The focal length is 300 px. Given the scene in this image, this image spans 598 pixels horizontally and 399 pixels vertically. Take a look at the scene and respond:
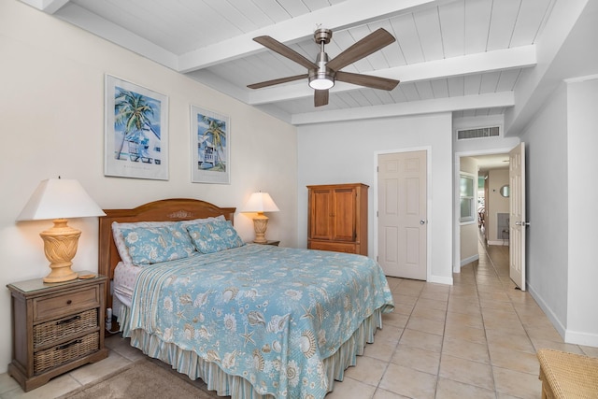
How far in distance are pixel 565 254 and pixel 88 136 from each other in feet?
14.7

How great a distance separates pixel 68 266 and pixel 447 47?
152 inches

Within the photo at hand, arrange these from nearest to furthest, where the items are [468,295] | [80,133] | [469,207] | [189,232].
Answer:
[80,133]
[189,232]
[468,295]
[469,207]

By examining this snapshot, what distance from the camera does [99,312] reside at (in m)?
2.33

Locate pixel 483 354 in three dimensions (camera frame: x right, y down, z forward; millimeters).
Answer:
(1517, 1275, 2496)

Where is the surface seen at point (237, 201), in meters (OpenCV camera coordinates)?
(-0.86, 0.03, 4.27)

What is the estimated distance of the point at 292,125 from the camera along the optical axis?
224 inches

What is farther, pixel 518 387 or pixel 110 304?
pixel 110 304

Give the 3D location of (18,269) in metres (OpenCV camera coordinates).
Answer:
(-2.05, 0.51, 2.22)

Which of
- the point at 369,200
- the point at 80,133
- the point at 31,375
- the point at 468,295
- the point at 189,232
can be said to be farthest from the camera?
the point at 369,200

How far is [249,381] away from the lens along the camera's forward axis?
1.75 m

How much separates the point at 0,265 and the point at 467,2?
3.98 meters

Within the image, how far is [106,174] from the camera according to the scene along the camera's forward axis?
2.74 metres

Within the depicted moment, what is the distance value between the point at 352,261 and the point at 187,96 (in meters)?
2.63

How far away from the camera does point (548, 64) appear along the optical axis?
2.58 meters

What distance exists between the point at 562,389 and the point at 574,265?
6.14 feet

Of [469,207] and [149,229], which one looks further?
[469,207]

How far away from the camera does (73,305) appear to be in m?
2.18

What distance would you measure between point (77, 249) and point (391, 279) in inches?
164

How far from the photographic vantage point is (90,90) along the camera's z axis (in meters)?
2.65

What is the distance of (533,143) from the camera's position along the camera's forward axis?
4145mm

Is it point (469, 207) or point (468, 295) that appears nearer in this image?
point (468, 295)

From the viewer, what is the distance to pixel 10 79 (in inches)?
86.0
